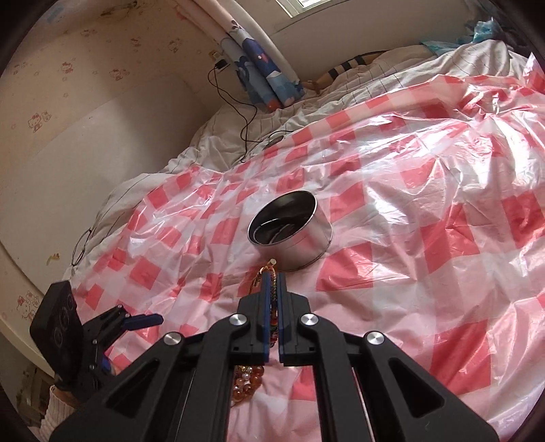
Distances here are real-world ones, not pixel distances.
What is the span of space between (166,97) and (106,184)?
0.631 metres

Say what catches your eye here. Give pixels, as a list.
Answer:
- cord bracelet (271, 289)
- tin (290, 231)

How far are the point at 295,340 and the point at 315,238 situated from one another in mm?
166

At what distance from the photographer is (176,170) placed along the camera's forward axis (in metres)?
0.647

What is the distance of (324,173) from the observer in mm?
359

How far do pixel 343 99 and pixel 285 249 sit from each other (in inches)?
24.31

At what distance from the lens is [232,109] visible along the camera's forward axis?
2.748 feet

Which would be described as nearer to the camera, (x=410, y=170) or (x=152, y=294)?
(x=410, y=170)

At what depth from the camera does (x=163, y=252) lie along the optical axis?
1.361 feet

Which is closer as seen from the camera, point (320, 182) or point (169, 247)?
point (320, 182)

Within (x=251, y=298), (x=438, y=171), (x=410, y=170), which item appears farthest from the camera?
(x=410, y=170)

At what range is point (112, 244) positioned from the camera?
1.359 feet

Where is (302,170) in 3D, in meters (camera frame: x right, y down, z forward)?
(0.057, -0.114, 0.402)

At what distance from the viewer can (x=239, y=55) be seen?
666 millimetres

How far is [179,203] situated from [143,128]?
0.612m

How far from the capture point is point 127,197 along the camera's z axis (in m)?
0.478

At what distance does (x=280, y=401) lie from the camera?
12.7cm

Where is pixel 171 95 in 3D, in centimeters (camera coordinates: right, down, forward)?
(-59.7, -77.9, 93.7)
